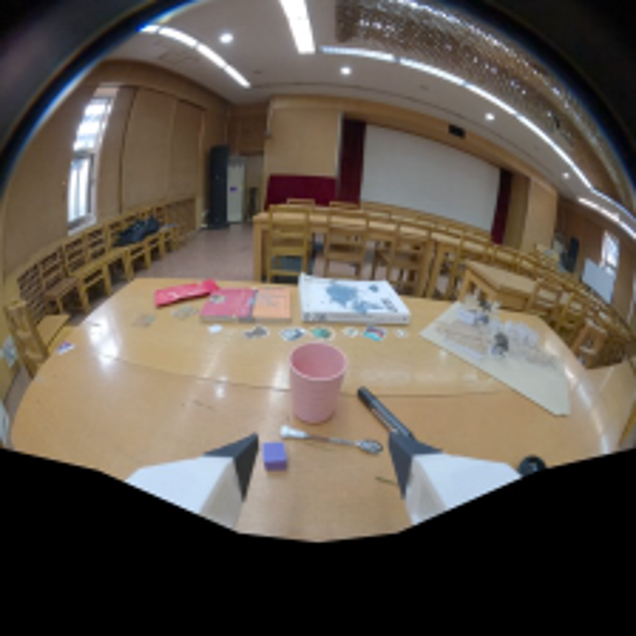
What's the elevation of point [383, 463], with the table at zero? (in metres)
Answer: 0.000
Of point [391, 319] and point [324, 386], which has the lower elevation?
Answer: point [391, 319]
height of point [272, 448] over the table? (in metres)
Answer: 0.029
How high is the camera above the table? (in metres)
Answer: 0.316
